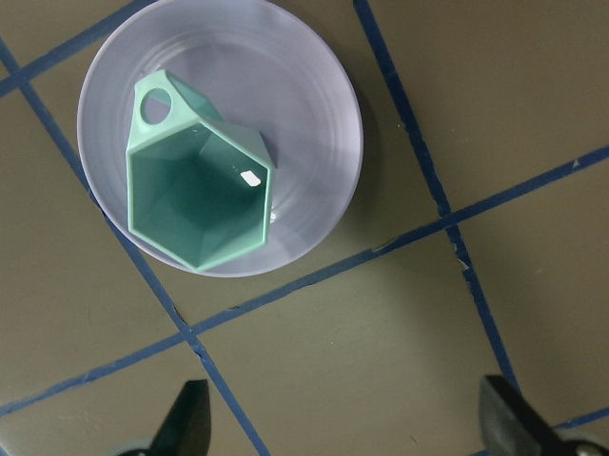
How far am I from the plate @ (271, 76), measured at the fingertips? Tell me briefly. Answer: The gap between the jaw tips and the plate @ (271, 76) is about 231 mm.
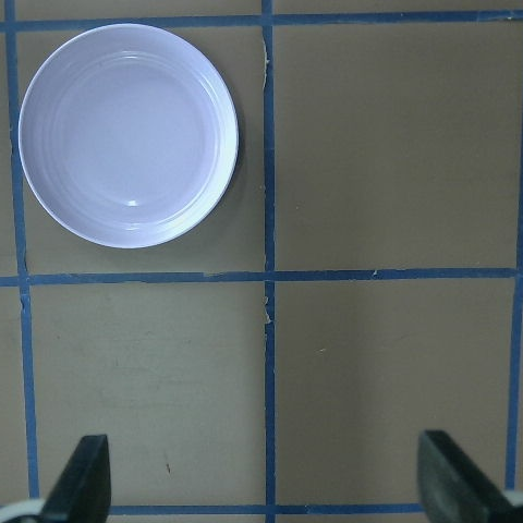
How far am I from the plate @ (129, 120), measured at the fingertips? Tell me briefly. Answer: The gap between the jaw tips and the plate @ (129, 120) is about 389 mm.
